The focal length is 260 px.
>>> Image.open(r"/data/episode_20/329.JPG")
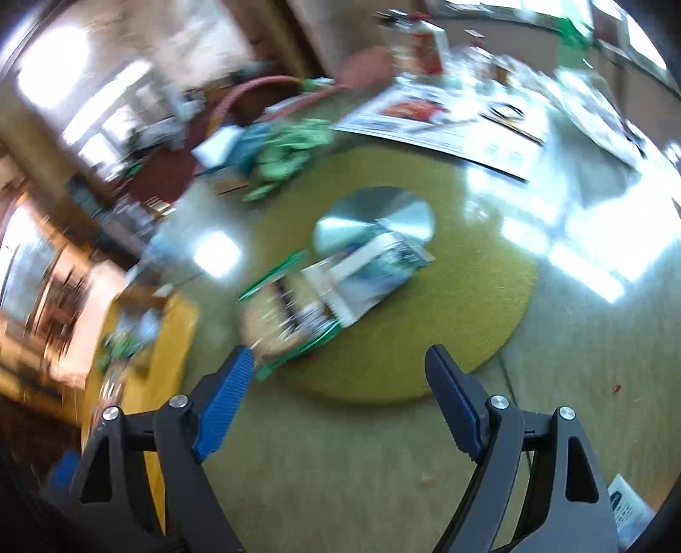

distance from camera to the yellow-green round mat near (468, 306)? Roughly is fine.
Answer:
19 centimetres
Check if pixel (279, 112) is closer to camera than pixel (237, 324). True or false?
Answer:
False
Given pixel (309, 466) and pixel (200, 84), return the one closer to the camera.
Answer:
Pixel (309, 466)
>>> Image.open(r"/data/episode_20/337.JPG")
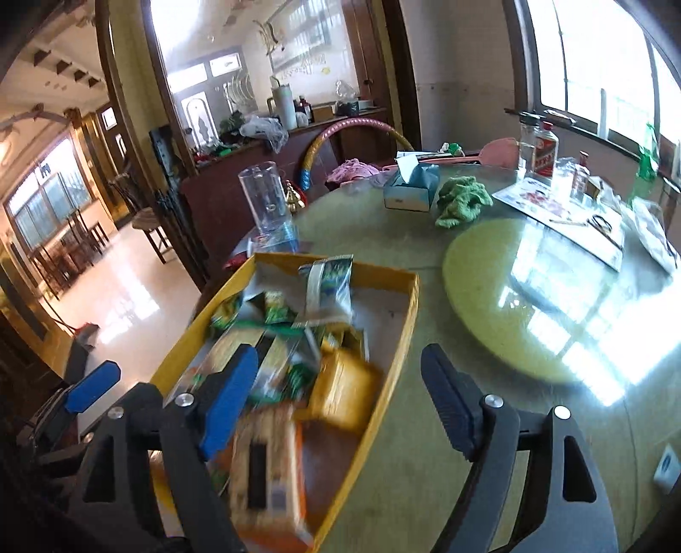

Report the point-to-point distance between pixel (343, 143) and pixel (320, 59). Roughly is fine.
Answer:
57 centimetres
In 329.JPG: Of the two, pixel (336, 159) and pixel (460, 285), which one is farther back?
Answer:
Pixel (336, 159)
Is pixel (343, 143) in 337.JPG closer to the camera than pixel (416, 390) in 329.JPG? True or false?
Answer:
False
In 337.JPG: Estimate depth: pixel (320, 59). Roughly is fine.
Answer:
111 centimetres
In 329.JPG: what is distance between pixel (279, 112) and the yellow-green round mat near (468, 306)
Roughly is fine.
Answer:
61 centimetres
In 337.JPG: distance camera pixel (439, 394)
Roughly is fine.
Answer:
9 centimetres
